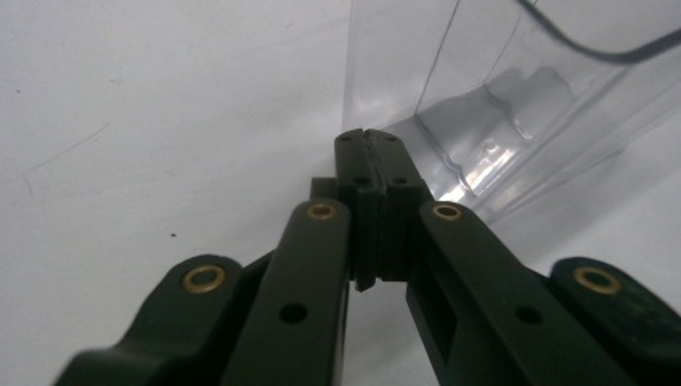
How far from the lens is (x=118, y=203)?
5.34 inches

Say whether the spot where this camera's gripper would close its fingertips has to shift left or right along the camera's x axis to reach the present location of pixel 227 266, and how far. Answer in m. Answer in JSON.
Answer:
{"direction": "left", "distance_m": 0.026}

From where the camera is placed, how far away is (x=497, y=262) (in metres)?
0.065

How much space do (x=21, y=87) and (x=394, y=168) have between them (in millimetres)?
174

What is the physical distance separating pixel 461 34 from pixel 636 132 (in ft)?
0.326

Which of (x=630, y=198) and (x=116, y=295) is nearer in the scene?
(x=116, y=295)

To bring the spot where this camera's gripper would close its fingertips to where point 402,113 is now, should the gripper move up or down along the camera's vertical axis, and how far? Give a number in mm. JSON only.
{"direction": "up", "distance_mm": 34}

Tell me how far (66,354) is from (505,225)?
164 millimetres

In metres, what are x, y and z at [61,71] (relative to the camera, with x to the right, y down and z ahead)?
(-0.130, -0.057, 0.161)

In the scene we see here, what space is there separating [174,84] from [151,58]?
0.021 metres

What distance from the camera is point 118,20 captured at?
178 mm

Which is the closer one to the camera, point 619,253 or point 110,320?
point 110,320

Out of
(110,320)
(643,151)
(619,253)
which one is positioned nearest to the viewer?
(110,320)

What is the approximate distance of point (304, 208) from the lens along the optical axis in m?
0.083

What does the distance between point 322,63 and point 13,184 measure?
0.456 feet

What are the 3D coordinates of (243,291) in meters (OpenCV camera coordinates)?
(-0.018, 0.018, 0.064)

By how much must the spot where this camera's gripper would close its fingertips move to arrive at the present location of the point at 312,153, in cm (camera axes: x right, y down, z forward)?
(-1.7, -1.2, 4.3)

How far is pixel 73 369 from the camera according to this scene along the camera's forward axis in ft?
0.142

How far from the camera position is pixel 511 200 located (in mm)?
147

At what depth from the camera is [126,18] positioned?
0.586ft

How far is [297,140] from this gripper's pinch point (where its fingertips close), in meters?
0.054

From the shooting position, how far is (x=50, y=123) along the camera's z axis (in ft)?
0.489

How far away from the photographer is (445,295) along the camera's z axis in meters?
0.067

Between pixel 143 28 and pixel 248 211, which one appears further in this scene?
pixel 143 28

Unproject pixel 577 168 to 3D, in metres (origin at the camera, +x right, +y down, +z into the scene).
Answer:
(0.106, -0.011, 0.155)

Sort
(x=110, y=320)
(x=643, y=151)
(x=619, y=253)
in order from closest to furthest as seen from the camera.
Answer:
1. (x=110, y=320)
2. (x=619, y=253)
3. (x=643, y=151)

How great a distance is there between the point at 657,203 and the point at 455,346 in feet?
0.479
